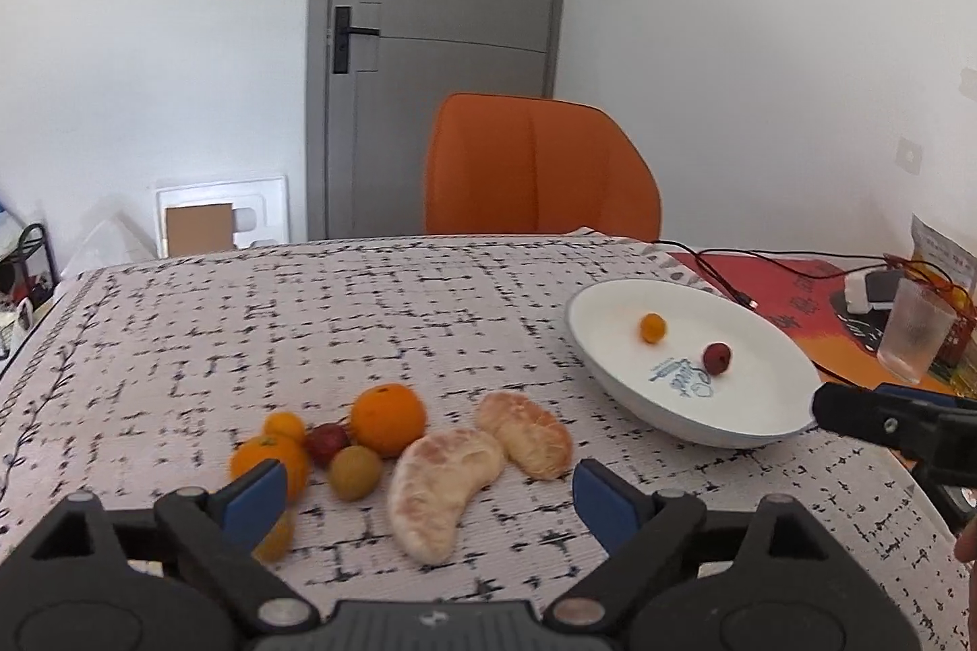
Question: If the small orange fruit at 387,418 stays put and the dark red fruit at 716,354 is nudged sideways toward it, is the dark red fruit at 716,354 nudged right or left?
Answer: left

Question: Would shifting the small orange fruit at 387,418 a little to the left in the picture bring it closer to the dark red fruit at 716,354 there?
Answer: no

Question: If you spun the picture half a turn, which of the dark red fruit at 716,354 or the small yellow-brown round fruit at 357,467 would sit higher in the frame?
Answer: the small yellow-brown round fruit

